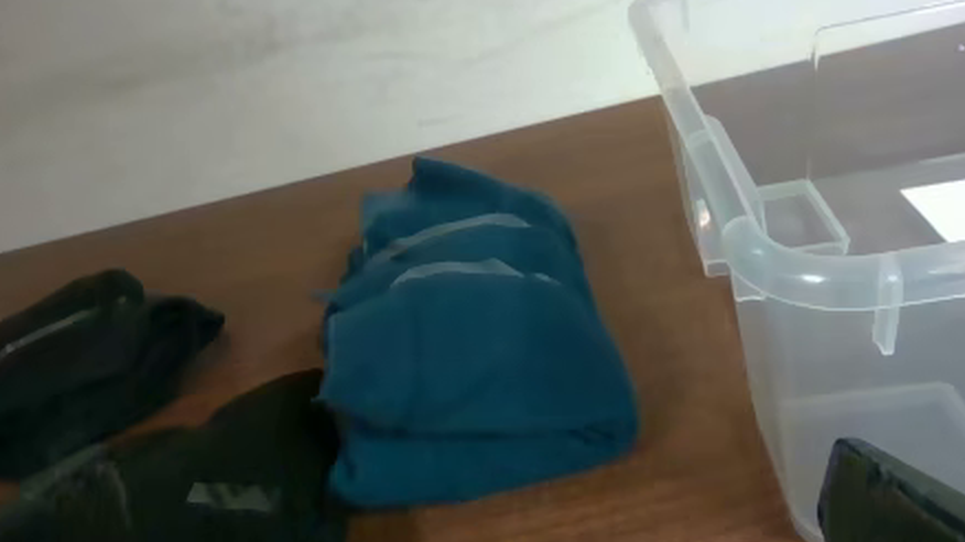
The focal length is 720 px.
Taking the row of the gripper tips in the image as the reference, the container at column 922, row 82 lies above it.
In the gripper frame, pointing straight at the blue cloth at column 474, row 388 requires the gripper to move down.
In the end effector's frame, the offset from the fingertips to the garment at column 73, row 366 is 22.4 cm left, 16.8 cm down and 24.6 cm forward.
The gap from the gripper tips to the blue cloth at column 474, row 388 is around 18.3 cm.
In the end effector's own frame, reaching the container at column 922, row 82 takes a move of 25.1 cm right, 3.1 cm down and 33.0 cm forward.
